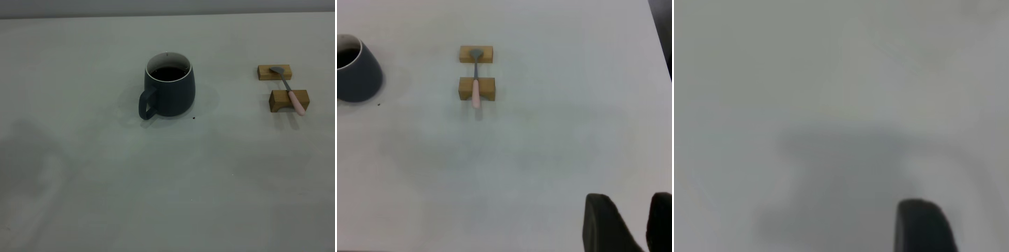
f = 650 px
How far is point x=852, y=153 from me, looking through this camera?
It's 58.4 centimetres away.

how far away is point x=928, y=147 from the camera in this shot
That's 58.0 centimetres.

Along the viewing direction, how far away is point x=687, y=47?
It's 59.3 centimetres away.

